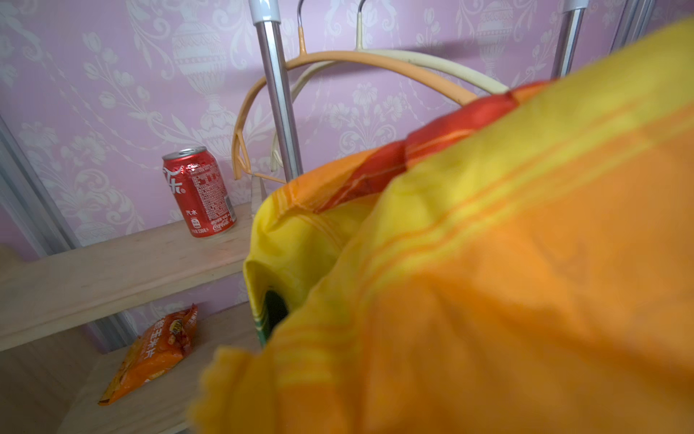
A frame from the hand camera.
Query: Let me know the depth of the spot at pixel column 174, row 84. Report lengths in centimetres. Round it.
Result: Looks like 41 cm.
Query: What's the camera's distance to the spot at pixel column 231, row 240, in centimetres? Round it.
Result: I'd say 34 cm.
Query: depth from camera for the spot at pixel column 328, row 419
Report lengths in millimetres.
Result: The depth is 60 mm.
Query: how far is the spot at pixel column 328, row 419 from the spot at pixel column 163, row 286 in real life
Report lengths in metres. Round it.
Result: Best guess: 0.30 m.
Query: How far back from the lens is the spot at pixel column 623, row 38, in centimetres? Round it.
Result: 54 cm, roughly.
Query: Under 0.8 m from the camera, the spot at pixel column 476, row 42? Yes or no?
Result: yes
